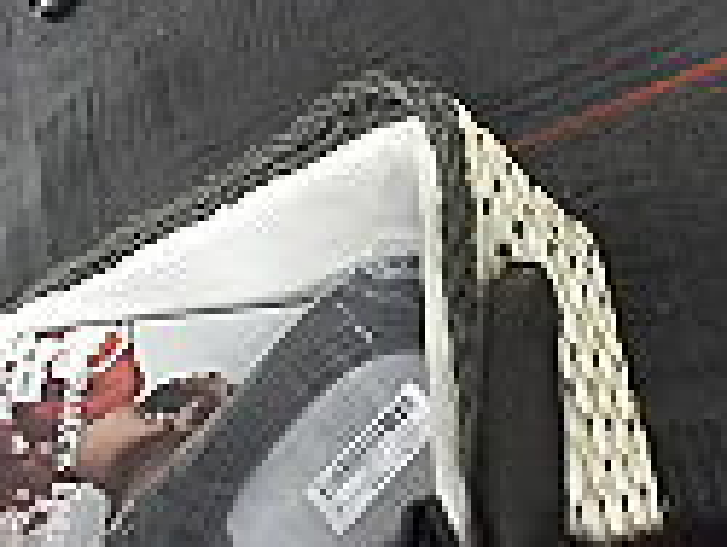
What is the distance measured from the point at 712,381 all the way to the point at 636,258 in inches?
3.92

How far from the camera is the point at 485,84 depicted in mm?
451

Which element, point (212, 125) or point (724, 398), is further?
point (212, 125)

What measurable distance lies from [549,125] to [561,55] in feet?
0.19

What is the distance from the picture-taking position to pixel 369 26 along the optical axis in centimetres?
52.0

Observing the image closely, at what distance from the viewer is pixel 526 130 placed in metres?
0.43

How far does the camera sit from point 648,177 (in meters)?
0.37

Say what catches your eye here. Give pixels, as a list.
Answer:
- basket (549, 247)

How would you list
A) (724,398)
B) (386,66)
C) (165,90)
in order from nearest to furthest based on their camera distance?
(724,398) → (386,66) → (165,90)

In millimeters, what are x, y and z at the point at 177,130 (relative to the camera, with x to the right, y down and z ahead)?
(-252, -194, 701)

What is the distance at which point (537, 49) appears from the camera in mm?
424

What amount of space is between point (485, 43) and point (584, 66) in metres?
0.09

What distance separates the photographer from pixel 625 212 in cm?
38.2

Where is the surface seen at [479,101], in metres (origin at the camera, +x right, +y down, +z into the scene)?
(0.105, -0.154, 0.453)

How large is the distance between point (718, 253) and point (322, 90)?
1.326 feet

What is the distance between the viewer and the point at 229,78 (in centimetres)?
64.4

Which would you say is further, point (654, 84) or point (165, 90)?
point (165, 90)

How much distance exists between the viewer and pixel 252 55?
62.1 cm
